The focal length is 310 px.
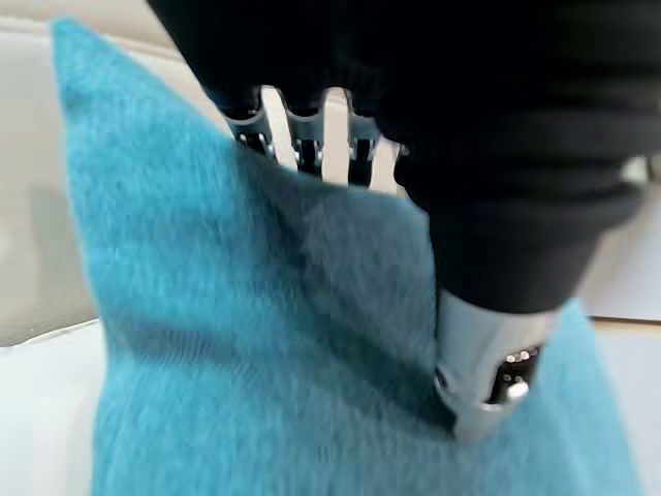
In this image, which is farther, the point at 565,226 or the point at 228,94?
the point at 228,94

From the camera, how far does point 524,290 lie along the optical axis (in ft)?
0.22

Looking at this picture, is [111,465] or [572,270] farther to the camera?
[111,465]

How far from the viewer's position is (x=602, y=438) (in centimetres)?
11.9

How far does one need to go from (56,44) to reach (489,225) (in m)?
0.21

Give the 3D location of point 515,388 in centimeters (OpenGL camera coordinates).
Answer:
(4.7, -3.5, -8.3)

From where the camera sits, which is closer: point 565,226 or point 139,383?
point 565,226

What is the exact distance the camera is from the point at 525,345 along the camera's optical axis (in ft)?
0.25

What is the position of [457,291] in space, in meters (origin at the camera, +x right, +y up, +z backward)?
(0.029, -0.009, -0.076)

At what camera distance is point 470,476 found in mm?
108

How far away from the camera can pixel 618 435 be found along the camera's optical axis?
122 mm

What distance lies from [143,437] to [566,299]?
0.450 ft

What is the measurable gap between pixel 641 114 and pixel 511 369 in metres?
0.06

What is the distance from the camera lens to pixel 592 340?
140mm

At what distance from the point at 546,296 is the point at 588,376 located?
0.09 metres

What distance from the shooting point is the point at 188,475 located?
0.348 feet

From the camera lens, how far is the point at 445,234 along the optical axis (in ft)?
0.23

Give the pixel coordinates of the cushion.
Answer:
(258,341)
